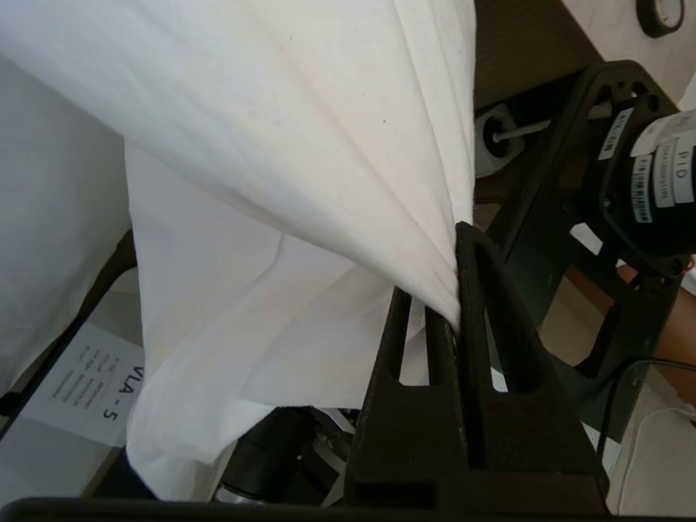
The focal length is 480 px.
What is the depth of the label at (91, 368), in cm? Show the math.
Real span ~ 11.9 cm
Endpoints: (71, 432), (104, 331)
Span in the image = sqrt((104 - 71)**2 + (432 - 331)**2) = 106 px
Depth = focal length * real span / span in the image = 480 * 11.9 / 106 = 53.9 cm
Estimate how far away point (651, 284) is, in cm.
34.1
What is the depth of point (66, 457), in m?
0.527
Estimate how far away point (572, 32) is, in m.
0.481
